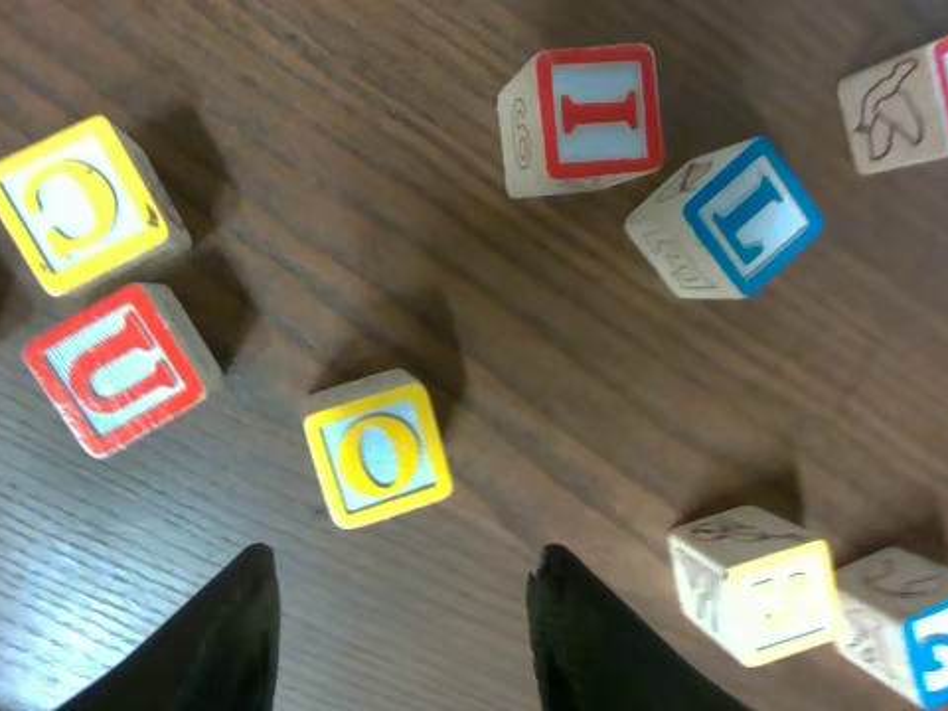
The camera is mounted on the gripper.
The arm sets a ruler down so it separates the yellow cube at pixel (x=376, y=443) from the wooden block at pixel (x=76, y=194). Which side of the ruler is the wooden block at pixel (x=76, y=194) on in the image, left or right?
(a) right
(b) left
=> (b)
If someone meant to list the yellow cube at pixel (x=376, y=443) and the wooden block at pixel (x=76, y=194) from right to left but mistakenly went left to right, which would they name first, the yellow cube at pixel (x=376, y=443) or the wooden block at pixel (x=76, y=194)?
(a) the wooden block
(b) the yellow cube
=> (a)
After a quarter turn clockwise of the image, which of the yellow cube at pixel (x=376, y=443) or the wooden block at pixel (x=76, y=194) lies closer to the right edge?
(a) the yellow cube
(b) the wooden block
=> (b)
